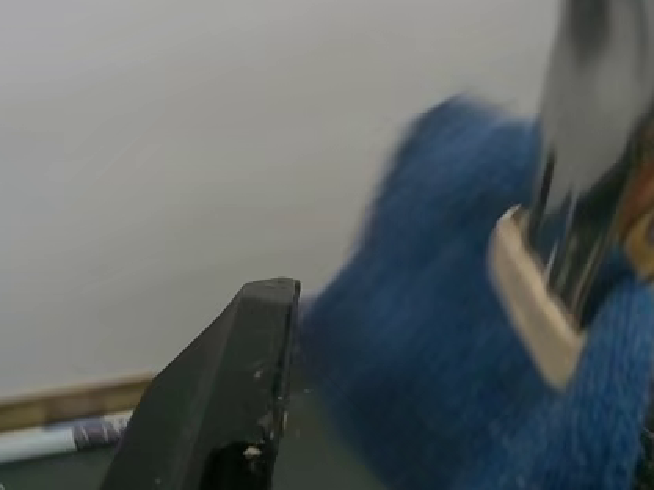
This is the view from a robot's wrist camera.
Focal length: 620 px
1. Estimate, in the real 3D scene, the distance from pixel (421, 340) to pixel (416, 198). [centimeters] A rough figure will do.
3 cm
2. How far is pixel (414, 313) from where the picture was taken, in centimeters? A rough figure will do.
11 cm
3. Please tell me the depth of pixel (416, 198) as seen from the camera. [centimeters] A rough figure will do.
12 cm
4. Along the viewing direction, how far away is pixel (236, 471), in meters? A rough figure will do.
0.06 m
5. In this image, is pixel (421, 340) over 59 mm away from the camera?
Yes
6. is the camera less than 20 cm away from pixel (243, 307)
Yes
